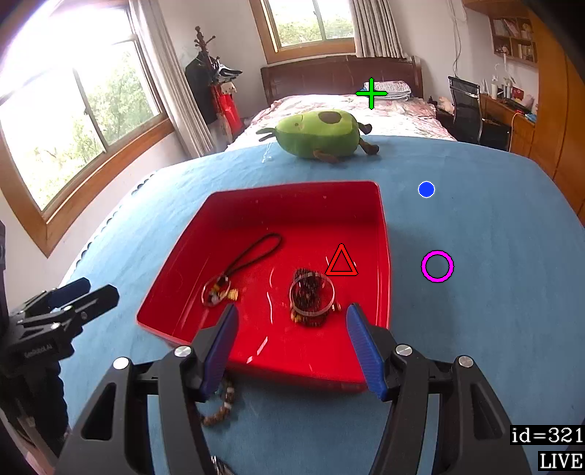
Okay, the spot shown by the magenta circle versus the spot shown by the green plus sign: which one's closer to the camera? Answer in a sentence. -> The spot shown by the magenta circle is the nearer one.
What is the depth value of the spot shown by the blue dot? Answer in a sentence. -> The depth is 33.1 cm.
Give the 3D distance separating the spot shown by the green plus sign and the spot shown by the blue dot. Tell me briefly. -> Estimated: 194.4 cm.
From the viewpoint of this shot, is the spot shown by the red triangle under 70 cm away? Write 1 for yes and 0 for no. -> 1
